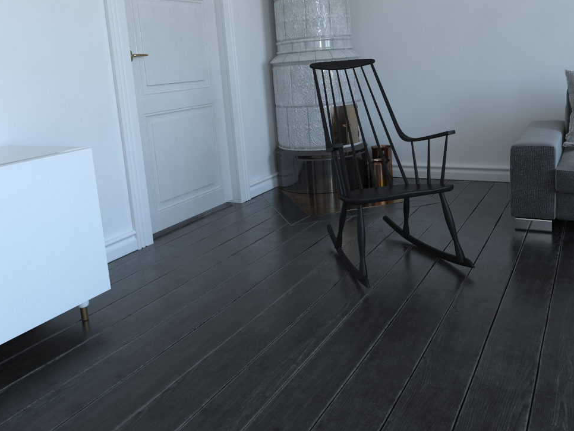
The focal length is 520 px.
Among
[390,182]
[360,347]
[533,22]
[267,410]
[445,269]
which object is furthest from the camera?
[533,22]

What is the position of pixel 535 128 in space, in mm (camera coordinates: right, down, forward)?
(1562, -544, 3248)

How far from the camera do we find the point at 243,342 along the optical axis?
2.02 metres

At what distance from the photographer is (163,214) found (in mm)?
3379

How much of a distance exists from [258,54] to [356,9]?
919mm

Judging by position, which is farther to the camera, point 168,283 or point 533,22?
point 533,22

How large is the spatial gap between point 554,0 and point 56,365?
3.67 meters

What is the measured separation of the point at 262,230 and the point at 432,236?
1.02 meters

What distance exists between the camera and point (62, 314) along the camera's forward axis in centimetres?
237

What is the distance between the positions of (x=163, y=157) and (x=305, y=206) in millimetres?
1052

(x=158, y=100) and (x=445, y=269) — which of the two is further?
(x=158, y=100)

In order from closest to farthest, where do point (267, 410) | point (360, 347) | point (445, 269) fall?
point (267, 410)
point (360, 347)
point (445, 269)

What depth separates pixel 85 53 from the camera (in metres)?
2.68

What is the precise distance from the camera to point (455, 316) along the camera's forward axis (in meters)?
2.07

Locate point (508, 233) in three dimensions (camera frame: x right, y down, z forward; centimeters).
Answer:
(122, 10, 290)

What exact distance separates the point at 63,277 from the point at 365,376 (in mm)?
1196

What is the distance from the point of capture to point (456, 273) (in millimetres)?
2458

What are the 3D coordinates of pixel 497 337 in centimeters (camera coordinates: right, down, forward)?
(74, 43, 191)

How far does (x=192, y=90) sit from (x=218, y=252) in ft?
3.96

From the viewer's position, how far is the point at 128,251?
10.1ft

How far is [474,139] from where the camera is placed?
13.2ft

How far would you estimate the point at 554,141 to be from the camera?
9.23ft

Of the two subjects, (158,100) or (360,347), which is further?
(158,100)
